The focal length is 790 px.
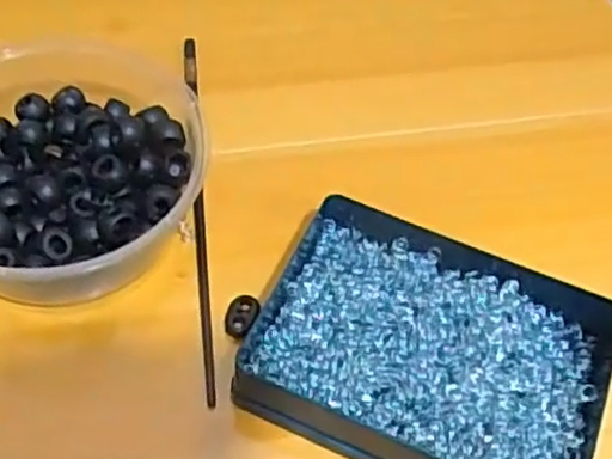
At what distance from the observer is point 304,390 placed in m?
0.34

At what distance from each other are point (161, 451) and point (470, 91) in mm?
284

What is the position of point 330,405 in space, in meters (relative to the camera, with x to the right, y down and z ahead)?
(0.010, 0.074, 0.335)

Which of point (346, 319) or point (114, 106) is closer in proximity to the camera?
point (346, 319)

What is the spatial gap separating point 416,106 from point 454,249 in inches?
4.89

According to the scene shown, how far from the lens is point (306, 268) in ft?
1.23

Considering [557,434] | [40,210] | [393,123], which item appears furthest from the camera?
[393,123]

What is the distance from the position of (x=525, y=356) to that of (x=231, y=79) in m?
0.23

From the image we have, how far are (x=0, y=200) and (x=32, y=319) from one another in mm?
58

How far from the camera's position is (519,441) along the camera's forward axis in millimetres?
327

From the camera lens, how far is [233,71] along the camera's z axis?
0.47m

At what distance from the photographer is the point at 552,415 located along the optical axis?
0.34 meters

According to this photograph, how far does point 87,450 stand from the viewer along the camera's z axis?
33.0 cm

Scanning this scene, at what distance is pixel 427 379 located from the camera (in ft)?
1.13

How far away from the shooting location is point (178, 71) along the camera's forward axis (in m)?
0.47

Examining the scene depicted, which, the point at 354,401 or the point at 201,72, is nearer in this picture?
the point at 354,401

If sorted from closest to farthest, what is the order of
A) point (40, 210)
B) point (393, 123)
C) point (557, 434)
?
point (557, 434) < point (40, 210) < point (393, 123)

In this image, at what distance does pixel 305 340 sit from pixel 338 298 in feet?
0.09

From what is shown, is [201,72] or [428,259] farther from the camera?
[201,72]

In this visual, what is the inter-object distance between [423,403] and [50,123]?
0.23 m

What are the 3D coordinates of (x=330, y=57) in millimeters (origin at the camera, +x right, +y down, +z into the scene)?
(15, -107, 496)

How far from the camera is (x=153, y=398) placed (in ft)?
1.15

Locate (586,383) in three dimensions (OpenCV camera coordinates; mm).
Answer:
(121, 67, 349)
